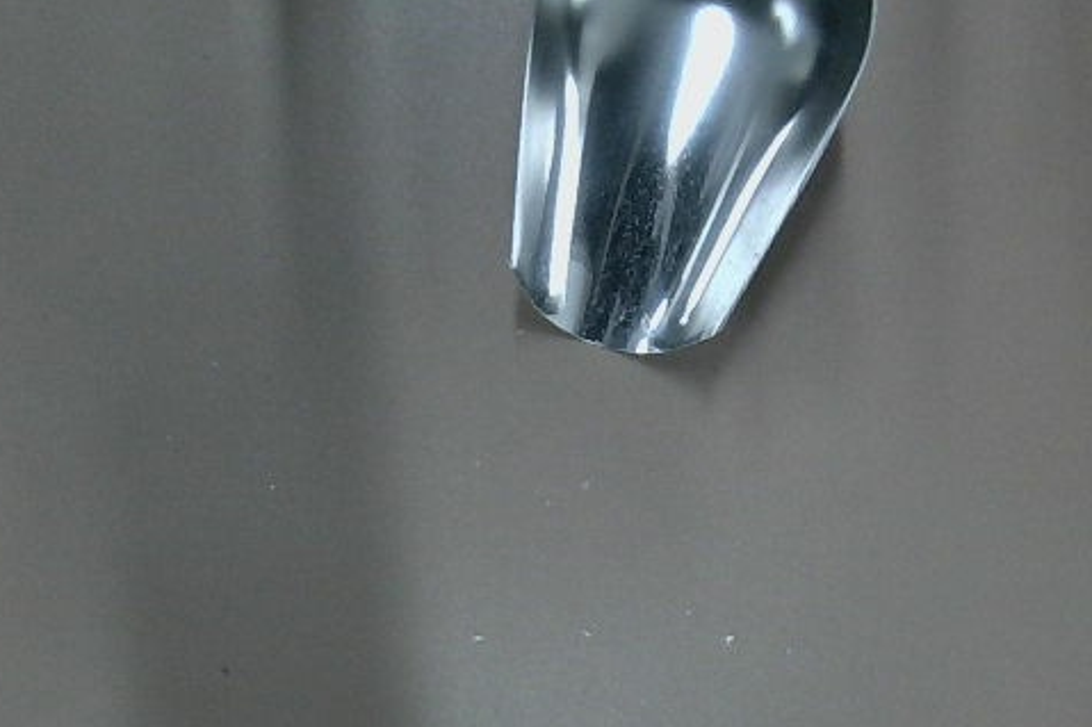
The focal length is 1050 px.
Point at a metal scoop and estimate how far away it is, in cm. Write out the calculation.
Location: (694, 67)
Edges: (523, 131), (821, 153)
Apparent size = √((821 − 523)² + (153 − 131)²) = 299 px
Real size ≈ 8.9 cm
Depth = focal length × real size / apparent size = 1050 × 8.9 / 299 = 31.3 cm
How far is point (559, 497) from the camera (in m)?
0.34
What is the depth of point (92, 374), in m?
0.34
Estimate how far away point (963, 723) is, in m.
0.35
